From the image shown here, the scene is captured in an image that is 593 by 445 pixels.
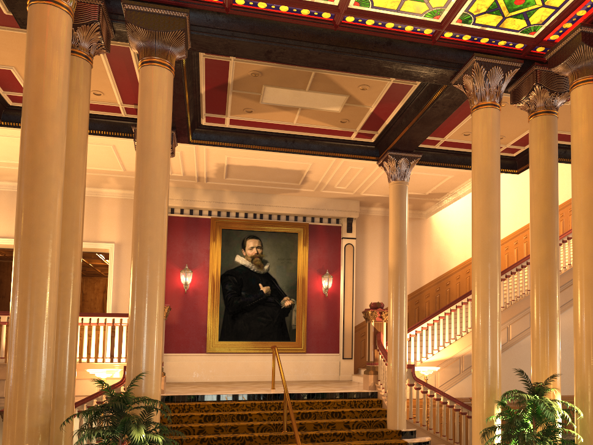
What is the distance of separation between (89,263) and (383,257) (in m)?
8.38

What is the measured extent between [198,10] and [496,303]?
190 inches

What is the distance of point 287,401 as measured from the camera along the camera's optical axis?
8.39 metres

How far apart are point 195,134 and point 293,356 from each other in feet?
21.2

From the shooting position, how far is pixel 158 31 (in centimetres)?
610

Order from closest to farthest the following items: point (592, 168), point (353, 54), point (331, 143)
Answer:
1. point (592, 168)
2. point (353, 54)
3. point (331, 143)

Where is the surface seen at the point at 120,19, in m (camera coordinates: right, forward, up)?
(-1.93, 6.47, 2.17)

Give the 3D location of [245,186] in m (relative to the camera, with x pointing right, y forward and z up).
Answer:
(-1.23, 13.53, 0.84)

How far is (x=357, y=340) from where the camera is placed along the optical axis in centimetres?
1419

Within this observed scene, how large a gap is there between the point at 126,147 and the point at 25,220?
6.74m

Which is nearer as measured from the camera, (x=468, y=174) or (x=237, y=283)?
(x=468, y=174)

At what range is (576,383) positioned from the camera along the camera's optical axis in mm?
5442

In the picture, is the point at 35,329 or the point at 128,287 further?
the point at 128,287

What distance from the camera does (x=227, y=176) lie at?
42.1 ft

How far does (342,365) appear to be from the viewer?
13650 millimetres

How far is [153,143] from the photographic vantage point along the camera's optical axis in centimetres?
594

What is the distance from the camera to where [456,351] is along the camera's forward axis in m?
10.6

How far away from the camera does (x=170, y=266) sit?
1366cm

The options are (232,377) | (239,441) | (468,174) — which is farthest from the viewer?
(232,377)

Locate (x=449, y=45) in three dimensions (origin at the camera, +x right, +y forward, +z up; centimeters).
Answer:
(189, 697, 219)

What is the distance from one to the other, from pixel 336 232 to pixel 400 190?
16.2ft

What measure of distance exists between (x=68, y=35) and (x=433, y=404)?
346 inches

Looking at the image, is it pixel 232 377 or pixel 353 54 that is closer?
pixel 353 54
